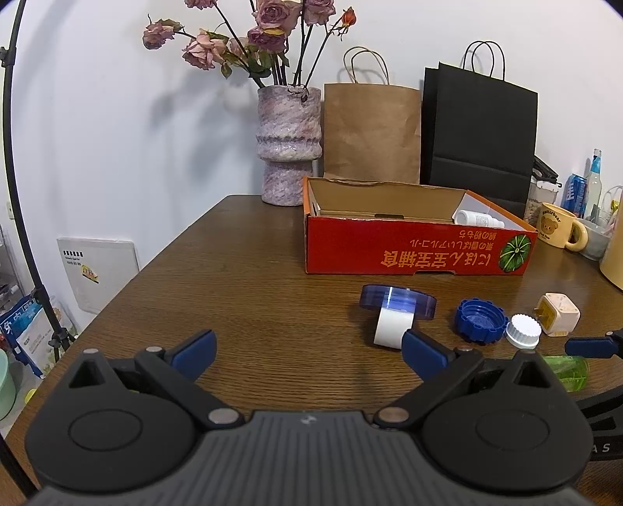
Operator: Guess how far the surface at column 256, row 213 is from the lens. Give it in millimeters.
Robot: Around 528 mm.
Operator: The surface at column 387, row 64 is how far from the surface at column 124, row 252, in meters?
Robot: That's roughly 0.900 m.
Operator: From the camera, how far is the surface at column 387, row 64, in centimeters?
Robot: Approximately 52.2 cm.
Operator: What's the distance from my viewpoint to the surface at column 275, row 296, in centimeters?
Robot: Roughly 29.4 cm.
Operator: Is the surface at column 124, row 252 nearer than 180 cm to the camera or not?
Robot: yes
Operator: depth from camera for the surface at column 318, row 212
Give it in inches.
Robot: It's roughly 20.8 in from the lens.
